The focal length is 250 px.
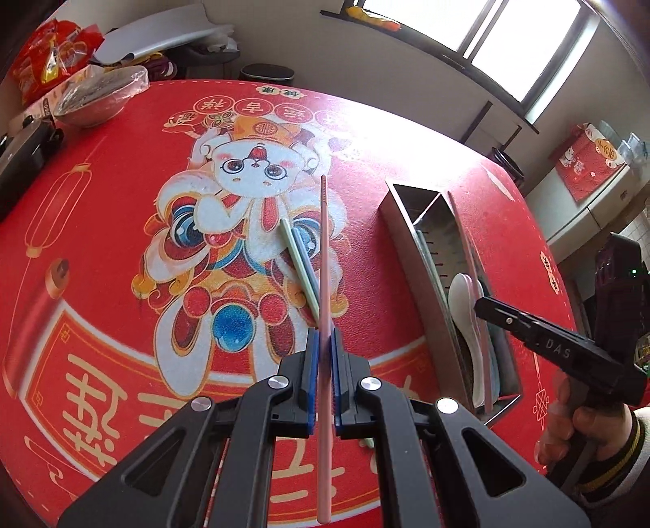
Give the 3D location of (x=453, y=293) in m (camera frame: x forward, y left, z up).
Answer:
(0.242, -0.140, -0.024)

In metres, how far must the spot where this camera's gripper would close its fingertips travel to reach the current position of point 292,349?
0.07

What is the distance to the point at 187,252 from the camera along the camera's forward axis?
20.4 centimetres

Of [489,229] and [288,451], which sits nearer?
[288,451]

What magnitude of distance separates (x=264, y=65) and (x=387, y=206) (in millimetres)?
1062

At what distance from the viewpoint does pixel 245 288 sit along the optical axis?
0.20m

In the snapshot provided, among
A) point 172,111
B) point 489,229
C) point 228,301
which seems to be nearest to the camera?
point 228,301

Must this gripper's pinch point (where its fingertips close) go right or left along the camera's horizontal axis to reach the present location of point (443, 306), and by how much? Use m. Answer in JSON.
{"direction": "right", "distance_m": 0.108}

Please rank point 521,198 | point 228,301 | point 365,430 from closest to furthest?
point 365,430, point 228,301, point 521,198

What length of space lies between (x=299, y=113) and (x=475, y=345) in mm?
434

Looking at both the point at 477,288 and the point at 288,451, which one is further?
the point at 477,288

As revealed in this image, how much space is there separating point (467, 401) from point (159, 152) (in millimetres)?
439

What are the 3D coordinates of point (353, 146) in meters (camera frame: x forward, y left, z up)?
(0.363, -0.048, 0.198)

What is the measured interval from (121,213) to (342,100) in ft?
1.58

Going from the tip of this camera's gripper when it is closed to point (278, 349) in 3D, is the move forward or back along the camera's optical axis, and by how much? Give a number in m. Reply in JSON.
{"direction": "forward", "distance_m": 0.057}

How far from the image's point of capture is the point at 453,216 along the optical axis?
28.1 centimetres

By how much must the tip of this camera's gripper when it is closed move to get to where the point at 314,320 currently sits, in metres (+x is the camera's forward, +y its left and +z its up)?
(0.078, 0.007, -0.008)

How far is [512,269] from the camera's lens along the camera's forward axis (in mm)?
343

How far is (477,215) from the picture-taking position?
38.2 centimetres

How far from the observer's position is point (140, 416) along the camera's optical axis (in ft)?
0.42

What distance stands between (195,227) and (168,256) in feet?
0.13

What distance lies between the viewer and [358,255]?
25.5 cm

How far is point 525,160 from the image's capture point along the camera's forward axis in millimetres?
1274

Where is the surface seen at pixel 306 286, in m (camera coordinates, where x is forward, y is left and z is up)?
(0.216, 0.014, -0.014)

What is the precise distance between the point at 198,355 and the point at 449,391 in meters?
0.22

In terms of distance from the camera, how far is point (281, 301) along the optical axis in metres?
0.21
